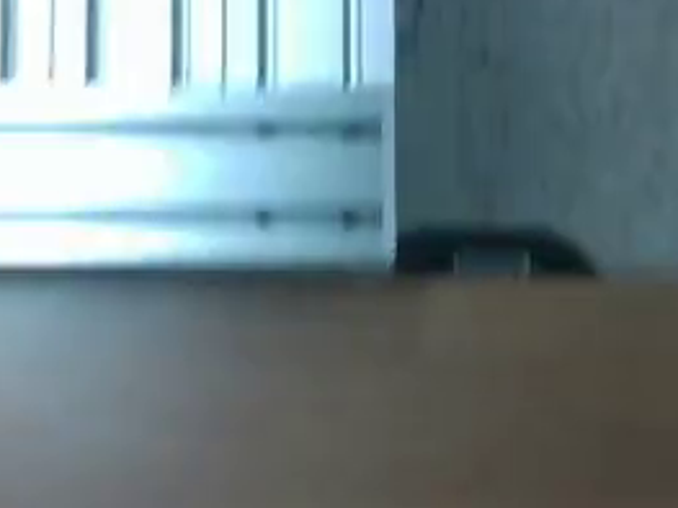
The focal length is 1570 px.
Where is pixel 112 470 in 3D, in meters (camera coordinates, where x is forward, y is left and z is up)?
(0.590, 0.085, -0.081)

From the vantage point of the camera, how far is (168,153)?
535 millimetres

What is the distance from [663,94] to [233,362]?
0.829 metres

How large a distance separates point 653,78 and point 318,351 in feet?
2.675

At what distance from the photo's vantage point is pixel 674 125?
4.400 feet

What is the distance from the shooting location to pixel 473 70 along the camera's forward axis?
1.333 meters

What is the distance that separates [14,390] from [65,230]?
0.282 ft

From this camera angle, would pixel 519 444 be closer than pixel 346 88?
No

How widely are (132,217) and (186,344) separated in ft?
0.246

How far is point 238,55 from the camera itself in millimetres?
543

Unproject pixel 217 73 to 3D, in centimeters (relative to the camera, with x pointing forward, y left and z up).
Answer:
(54.3, 4.2, 6.3)

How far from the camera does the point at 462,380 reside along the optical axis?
23.58 inches

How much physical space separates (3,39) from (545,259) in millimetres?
441

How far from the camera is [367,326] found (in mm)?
598

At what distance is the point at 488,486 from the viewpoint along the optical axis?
0.597m

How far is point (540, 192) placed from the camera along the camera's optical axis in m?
1.332

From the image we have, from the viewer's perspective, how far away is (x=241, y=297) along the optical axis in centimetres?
59.6

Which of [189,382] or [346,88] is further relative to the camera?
[189,382]

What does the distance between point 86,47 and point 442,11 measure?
825 mm

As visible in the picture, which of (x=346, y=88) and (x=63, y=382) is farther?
(x=63, y=382)

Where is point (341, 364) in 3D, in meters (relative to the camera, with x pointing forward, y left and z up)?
(0.597, -0.001, -0.042)
